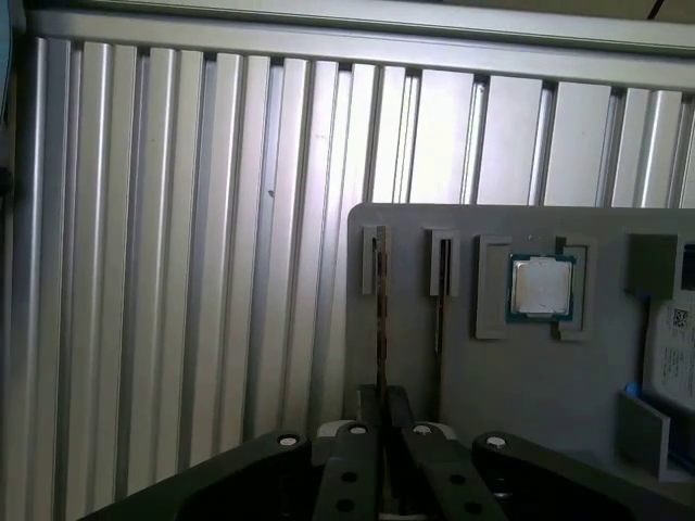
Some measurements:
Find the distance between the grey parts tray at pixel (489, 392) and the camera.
24.9 centimeters
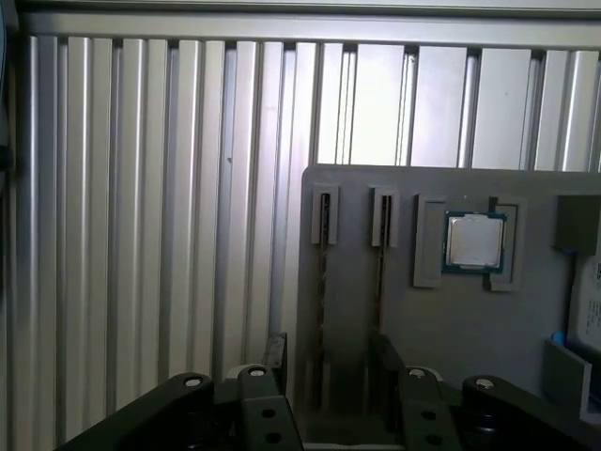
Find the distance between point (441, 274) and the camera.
23.5 centimeters
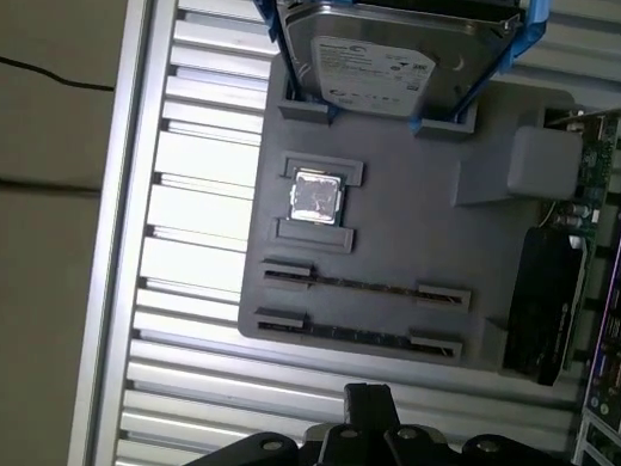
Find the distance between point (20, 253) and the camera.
119.6 centimeters
